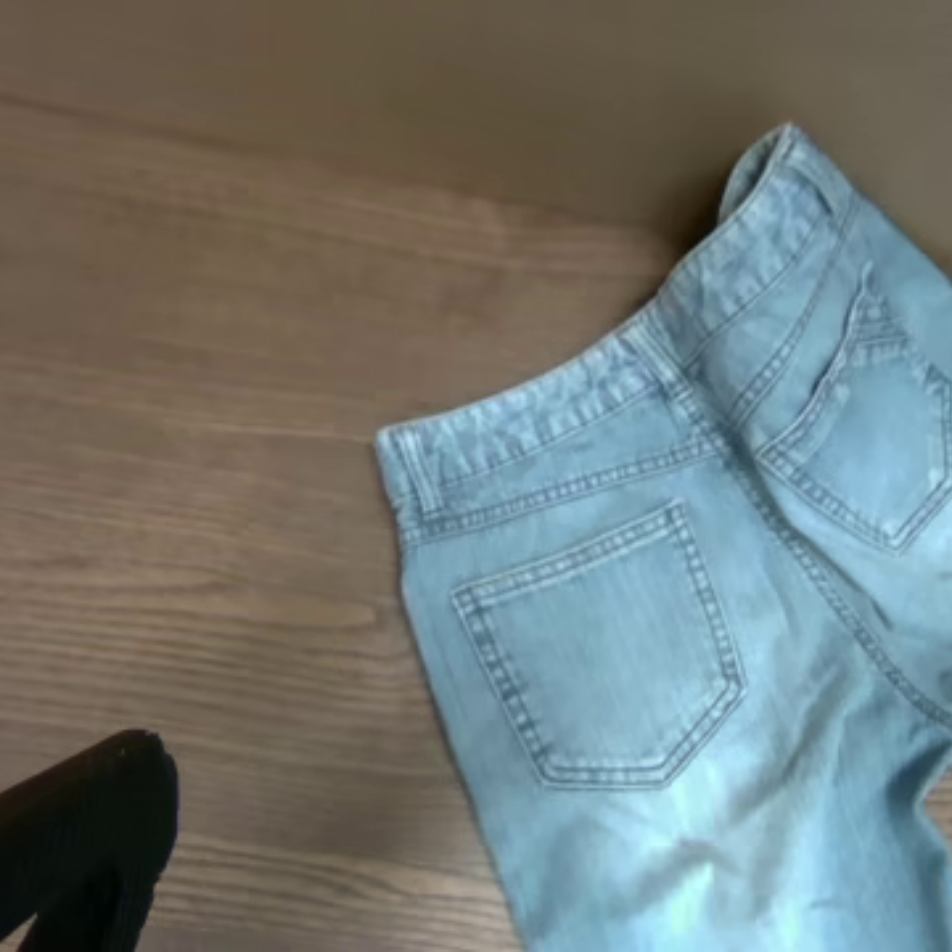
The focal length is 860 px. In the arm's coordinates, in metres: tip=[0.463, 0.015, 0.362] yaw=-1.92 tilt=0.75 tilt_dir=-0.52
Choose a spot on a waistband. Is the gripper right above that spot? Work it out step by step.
Waistband: at (789, 194)
Spot straight below the gripper: (470, 739)
Offset right in the image ≈ 0.131 m
Offset up in the image ≈ 0.247 m
Image right, in the arm's axes = (cos(yaw), sin(yaw)) = (cos(-1.92), sin(-1.92)) = (-0.342, -0.940)
Image up, in the arm's axes = (-sin(yaw), cos(yaw)) = (0.940, -0.342)
Move = offset right × image right + offset up × image up = 0.131 × (-0.342, -0.940) + 0.247 × (0.940, -0.342) = (0.187, -0.208) m
Target = tip + move = (0.463, 0.015) + (0.187, -0.208) = (0.650, -0.193) m
Length of the move = √(0.187² + (-0.208)²) = 0.280 m
Lined up (within 0.02 m)? 0.280 ≥ 0.02, so no
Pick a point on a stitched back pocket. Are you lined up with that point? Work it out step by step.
Stitched back pocket: at (596, 625)
Spot straight below the gripper: (470, 739)
Offset right in the image ≈ 0.064 m
Offset up in the image ≈ 0.060 m
Image right, in the arm's axes = (cos(yaw), sin(yaw)) = (cos(-1.92), sin(-1.92)) = (-0.342, -0.940)
Image up, in the arm's axes = (-sin(yaw), cos(yaw)) = (0.940, -0.342)
Move = offset right × image right + offset up × image up = 0.064 × (-0.342, -0.940) + 0.060 × (0.940, -0.342) = (0.035, -0.081) m
Target = tip + move = (0.463, 0.015) + (0.035, -0.081) = (0.498, -0.066) m
Length of the move = √(0.035² + (-0.081)²) = 0.088 m
Lined up (within 0.02 m)? 0.088 ≥ 0.02, so no
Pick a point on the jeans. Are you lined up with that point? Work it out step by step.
Jeans: at (818, 551)
Spot straight below the gripper: (470, 739)
Offset right in the image ≈ 0.187 m
Offset up in the image ≈ 0.102 m
Image right, in the arm's axes = (cos(yaw), sin(yaw)) = (cos(-1.92), sin(-1.92)) = (-0.342, -0.940)
Image up, in the arm's axes = (-sin(yaw), cos(yaw)) = (0.940, -0.342)
Move = offset right × image right + offset up × image up = 0.187 × (-0.342, -0.940) + 0.102 × (0.940, -0.342) = (0.032, -0.211) m
Target = tip + move = (0.463, 0.015) + (0.032, -0.211) = (0.495, -0.196) m
Length of the move = √(0.032² + (-0.211)²) = 0.213 m
Lined up (within 0.02 m)? 0.213 ≥ 0.02, so no
